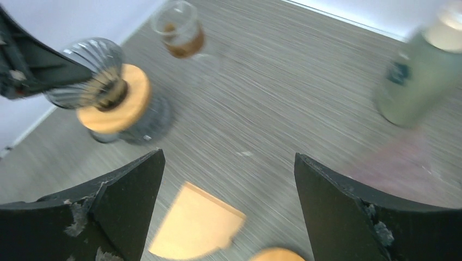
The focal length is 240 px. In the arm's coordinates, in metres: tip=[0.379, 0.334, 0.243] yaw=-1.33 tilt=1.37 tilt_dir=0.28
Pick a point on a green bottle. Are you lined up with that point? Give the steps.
Green bottle: pixel (424, 72)
Where the gripper would land, going straight down: (263, 213)
Offset right in the image ~ 0.201 m
Offset up in the image ~ 0.127 m
Image right, in the arm's axes = (cos(yaw), sin(yaw)) = (cos(-1.33), sin(-1.33)) = (0.238, -0.971)
Image up, in the arm's axes = (-sin(yaw), cos(yaw)) = (0.971, 0.238)
Move = offset right * image right + offset up * image up = 0.201 * (0.238, -0.971) + 0.127 * (0.971, 0.238) = (0.171, -0.165) m
New position = tip + move = (0.379, 0.334) + (0.171, -0.165) = (0.550, 0.169) m
Length of the move = sqrt(0.171**2 + (-0.165)**2) = 0.238 m
Lined up (within 0.02 m)? 0.238 >= 0.02, so no
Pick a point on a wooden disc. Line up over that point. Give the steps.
Wooden disc: pixel (109, 122)
Where the gripper would land, going straight down: (263, 213)
Offset right in the image ~ -0.204 m
Offset up in the image ~ 0.117 m
Image right, in the arm's axes = (cos(yaw), sin(yaw)) = (cos(-1.33), sin(-1.33)) = (0.238, -0.971)
Image up, in the arm's axes = (-sin(yaw), cos(yaw)) = (0.971, 0.238)
Move = offset right * image right + offset up * image up = -0.204 * (0.238, -0.971) + 0.117 * (0.971, 0.238) = (0.065, 0.226) m
New position = tip + move = (0.379, 0.334) + (0.065, 0.226) = (0.444, 0.560) m
Length of the move = sqrt(0.065**2 + 0.226**2) = 0.235 m
Already lined up (within 0.02 m)? 0.235 >= 0.02, so no
